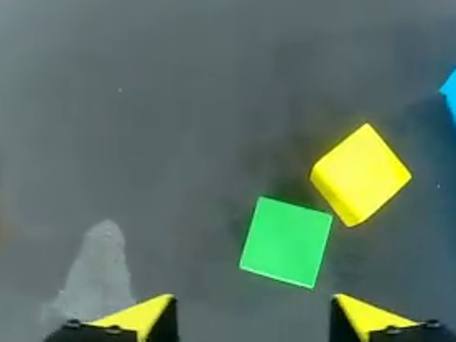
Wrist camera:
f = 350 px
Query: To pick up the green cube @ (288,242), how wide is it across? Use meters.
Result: 0.029 m
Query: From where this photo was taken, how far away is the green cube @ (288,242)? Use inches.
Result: 5.0 in
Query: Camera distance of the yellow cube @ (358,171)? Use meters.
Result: 0.132 m
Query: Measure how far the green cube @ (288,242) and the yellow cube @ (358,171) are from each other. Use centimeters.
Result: 3.8 cm
